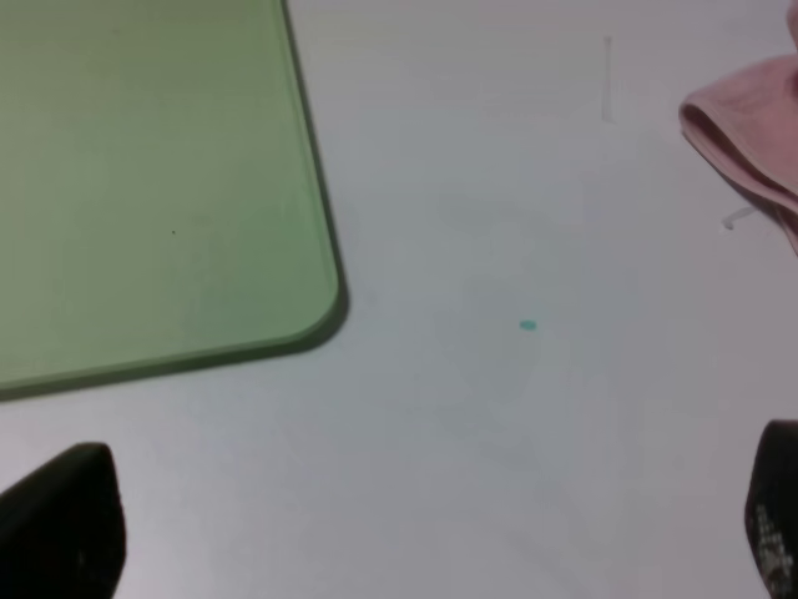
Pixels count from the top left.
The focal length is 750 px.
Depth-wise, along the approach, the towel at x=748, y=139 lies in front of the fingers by 34.6 cm.
